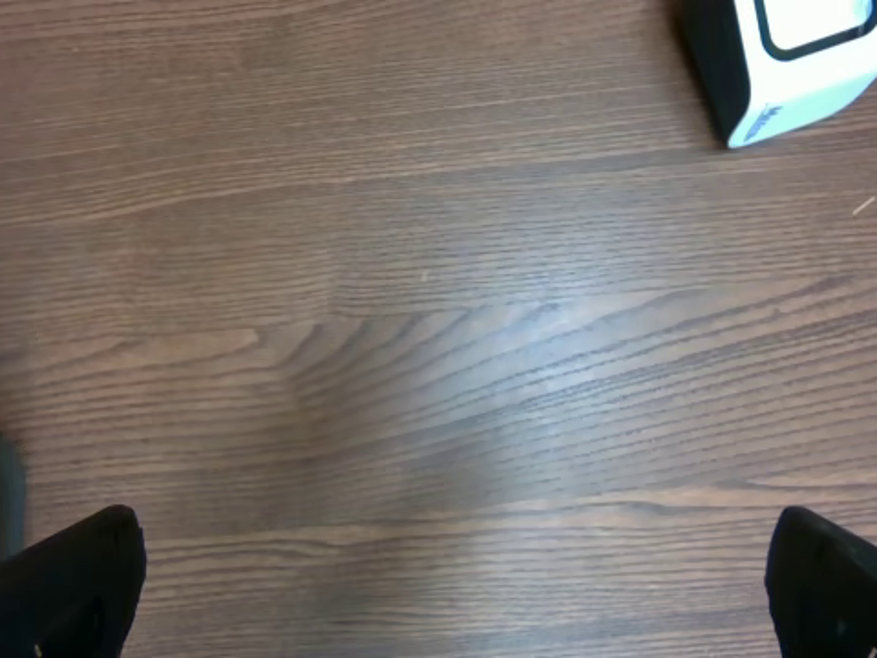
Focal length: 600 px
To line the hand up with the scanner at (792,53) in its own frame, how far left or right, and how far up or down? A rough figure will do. The gripper should go 7 inches right and 3 inches up.
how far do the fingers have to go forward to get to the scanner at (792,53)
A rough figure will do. Around 11 inches forward.
